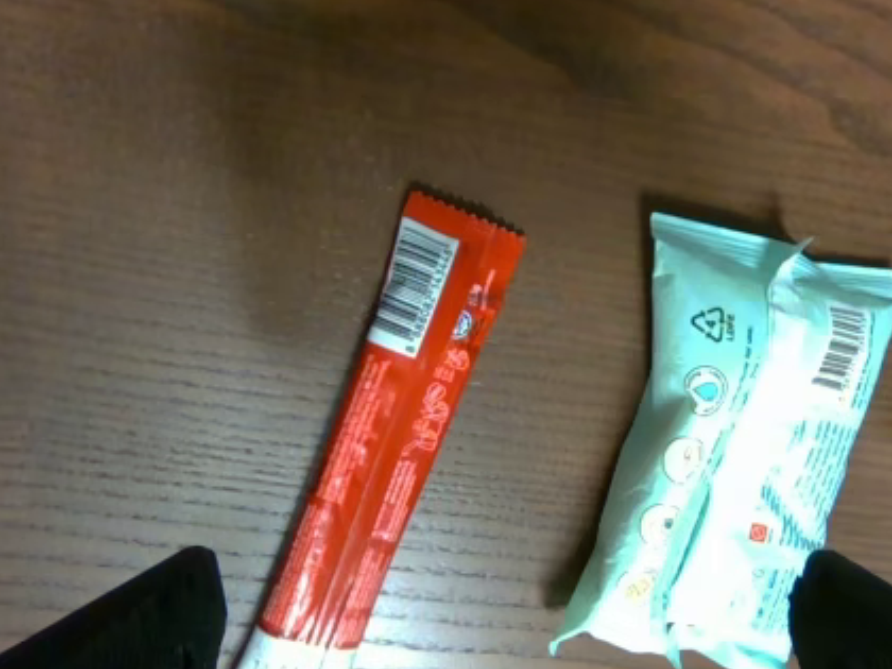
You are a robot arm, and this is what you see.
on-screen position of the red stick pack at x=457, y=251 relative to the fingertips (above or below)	above
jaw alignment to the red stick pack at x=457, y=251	0.4 inches to the left and 0.6 inches up
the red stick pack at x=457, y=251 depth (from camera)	7.1 inches
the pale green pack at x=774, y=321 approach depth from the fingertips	3.8 inches
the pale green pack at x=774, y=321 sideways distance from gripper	2.9 inches to the right
